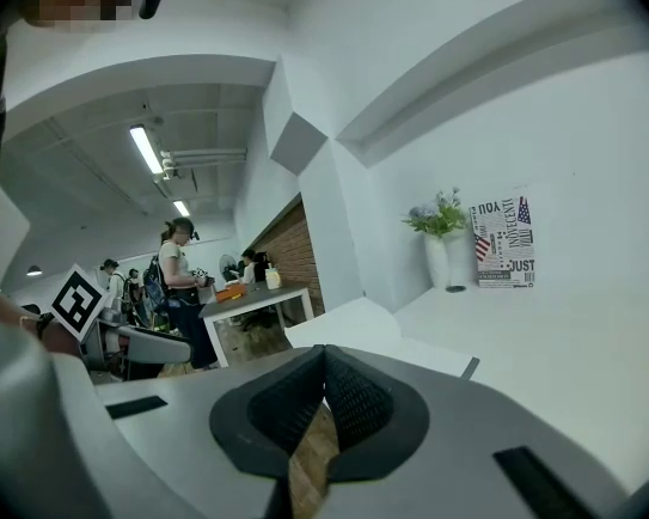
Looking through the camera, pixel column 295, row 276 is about 204.7 cm away.
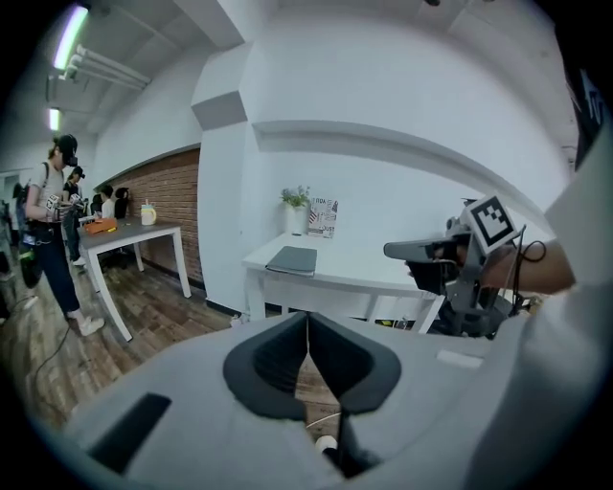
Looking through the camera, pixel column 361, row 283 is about 43.8 cm away.
